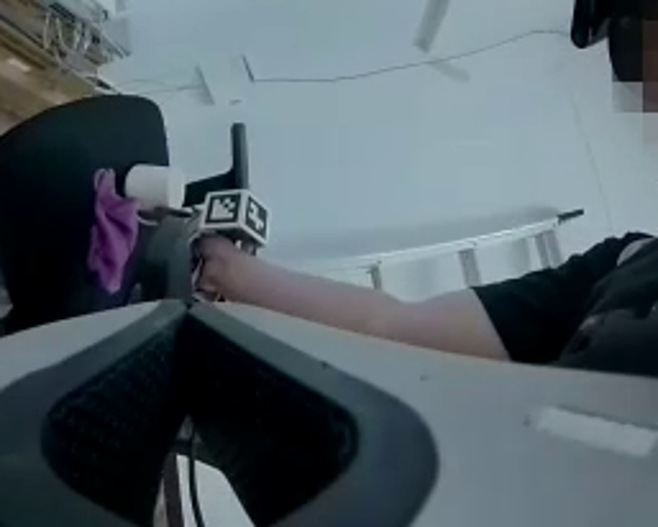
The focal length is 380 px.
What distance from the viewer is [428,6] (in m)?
1.348

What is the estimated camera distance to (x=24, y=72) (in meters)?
0.729

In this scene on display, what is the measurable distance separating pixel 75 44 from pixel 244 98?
0.927 metres

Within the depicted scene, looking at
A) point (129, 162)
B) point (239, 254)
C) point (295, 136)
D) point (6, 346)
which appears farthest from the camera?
point (295, 136)

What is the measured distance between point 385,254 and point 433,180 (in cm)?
37.6

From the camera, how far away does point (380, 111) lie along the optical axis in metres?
1.630

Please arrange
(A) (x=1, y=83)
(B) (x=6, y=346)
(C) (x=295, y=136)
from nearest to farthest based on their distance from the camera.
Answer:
(B) (x=6, y=346)
(A) (x=1, y=83)
(C) (x=295, y=136)

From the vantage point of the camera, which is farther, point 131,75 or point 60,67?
point 131,75

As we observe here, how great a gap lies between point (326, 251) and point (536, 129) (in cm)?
107.0

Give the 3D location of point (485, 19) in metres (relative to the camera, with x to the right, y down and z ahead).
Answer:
(0.693, -0.891, 1.401)

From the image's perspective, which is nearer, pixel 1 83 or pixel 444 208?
pixel 1 83

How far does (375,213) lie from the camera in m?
1.670

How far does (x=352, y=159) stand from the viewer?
1.639m

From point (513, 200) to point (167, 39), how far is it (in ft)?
5.079

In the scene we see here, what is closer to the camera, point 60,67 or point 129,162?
point 129,162

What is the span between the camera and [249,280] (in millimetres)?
489

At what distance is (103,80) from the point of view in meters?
1.203

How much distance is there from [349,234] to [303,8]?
90.3 centimetres

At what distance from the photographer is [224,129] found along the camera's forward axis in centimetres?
157.1

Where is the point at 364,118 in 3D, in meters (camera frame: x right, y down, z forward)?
(0.175, -0.591, 1.628)

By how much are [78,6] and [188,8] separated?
45.2cm

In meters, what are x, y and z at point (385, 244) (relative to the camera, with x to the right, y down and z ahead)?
(0.227, -0.073, 1.684)

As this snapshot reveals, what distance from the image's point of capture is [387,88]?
1625mm
